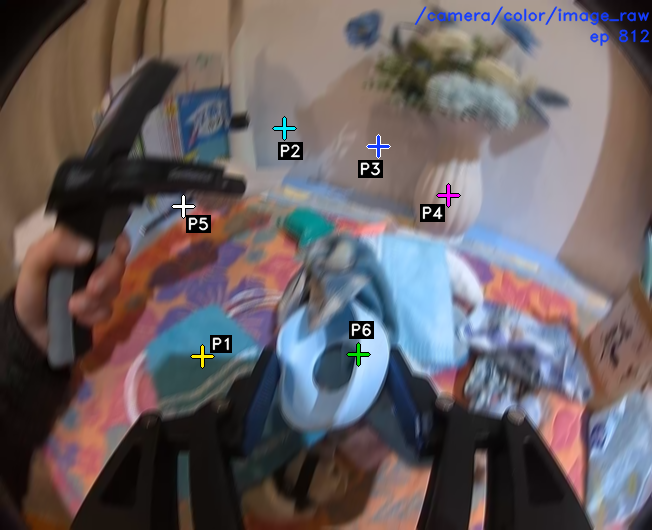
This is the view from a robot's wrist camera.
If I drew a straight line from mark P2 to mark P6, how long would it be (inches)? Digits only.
18.1

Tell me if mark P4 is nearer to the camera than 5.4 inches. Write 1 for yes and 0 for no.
0

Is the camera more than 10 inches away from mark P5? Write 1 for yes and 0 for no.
1

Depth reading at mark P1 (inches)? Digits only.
5.8

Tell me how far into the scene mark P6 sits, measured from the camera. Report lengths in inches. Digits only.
3.9

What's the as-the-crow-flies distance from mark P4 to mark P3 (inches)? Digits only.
6.9

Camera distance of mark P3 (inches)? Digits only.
14.3

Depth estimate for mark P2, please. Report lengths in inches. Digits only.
15.8

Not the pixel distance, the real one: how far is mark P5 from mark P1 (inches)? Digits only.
14.2

